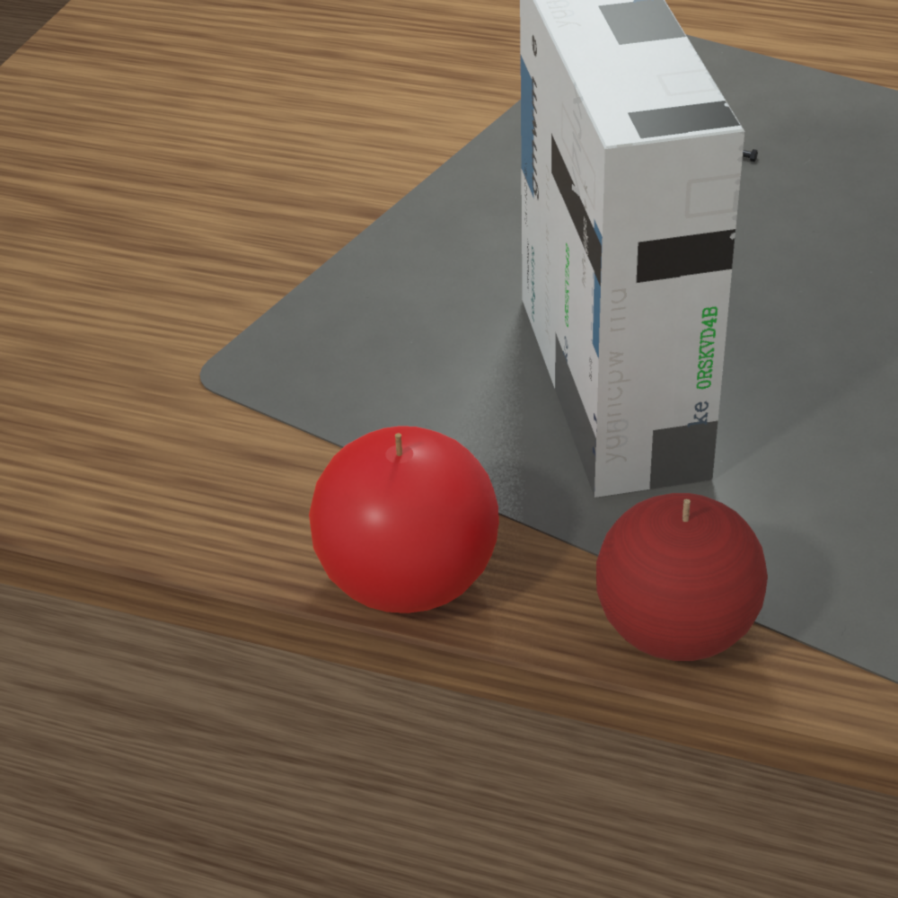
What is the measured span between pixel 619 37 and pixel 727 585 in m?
0.240

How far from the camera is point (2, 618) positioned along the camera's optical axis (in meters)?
2.031

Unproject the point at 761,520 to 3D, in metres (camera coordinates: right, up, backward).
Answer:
(0.142, -0.032, -0.768)

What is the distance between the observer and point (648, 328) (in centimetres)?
72.3

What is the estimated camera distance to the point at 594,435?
0.761 m

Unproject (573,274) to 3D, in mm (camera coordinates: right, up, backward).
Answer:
(55, 78, -756)

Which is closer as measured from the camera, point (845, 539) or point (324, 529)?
point (324, 529)

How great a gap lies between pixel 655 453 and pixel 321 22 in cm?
50.8

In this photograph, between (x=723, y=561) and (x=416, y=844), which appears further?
(x=416, y=844)

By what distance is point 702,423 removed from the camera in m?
0.764

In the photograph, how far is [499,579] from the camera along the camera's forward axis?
2.454ft

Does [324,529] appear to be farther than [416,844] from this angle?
No

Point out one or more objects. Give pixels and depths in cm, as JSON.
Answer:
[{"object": "box", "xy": [628, 234], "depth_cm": 68.9}]

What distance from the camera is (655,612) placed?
0.669 m

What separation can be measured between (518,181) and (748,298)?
0.168 meters

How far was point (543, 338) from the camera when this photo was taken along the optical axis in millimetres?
853

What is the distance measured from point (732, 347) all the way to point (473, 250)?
160mm

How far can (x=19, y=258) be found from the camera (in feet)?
3.112
